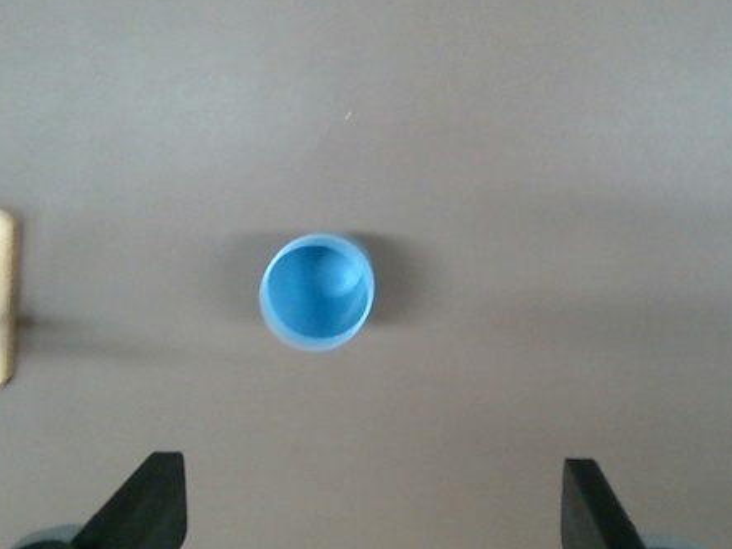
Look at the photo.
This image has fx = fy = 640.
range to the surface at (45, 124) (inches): 21.8
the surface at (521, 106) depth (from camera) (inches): 20.6
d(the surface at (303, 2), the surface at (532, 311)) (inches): 12.8
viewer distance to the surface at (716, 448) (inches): 22.3
